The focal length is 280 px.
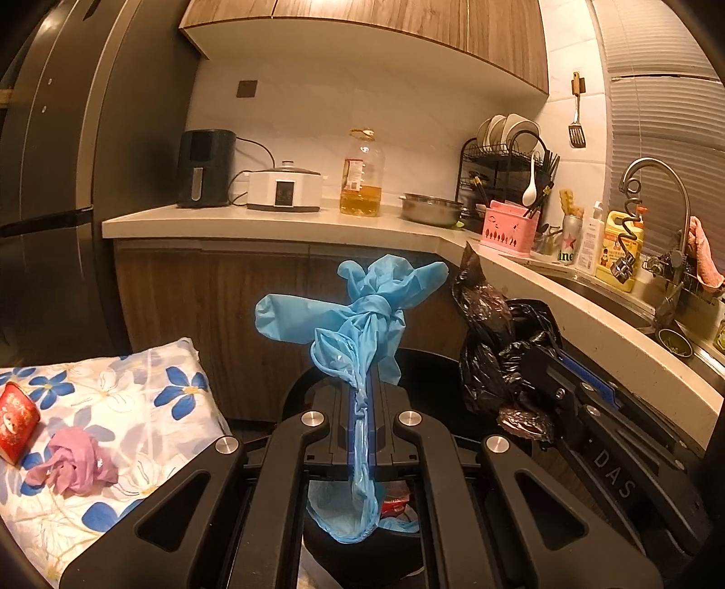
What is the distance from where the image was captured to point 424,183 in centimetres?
122.0

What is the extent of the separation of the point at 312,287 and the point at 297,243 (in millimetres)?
122

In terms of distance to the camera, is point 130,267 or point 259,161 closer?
point 130,267

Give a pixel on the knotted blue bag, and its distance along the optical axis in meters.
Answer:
(363, 313), 0.125 meters

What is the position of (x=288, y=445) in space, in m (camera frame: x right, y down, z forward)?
(-0.019, 0.040, 0.066)

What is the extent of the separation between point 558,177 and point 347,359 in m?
1.195

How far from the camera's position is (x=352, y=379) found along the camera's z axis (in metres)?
0.102

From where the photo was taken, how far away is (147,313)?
667mm

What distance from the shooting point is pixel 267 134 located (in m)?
1.014

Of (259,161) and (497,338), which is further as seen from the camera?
(259,161)

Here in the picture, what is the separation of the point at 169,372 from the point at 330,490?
1.109 feet

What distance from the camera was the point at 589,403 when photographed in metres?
0.075

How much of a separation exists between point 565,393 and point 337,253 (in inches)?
25.86

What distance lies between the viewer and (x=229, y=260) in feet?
2.184

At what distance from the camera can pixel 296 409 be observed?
240mm

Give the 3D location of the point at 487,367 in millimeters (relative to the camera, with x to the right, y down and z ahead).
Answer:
(68, 38, 136)

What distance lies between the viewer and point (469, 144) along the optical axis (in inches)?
45.05

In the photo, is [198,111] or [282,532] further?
[198,111]
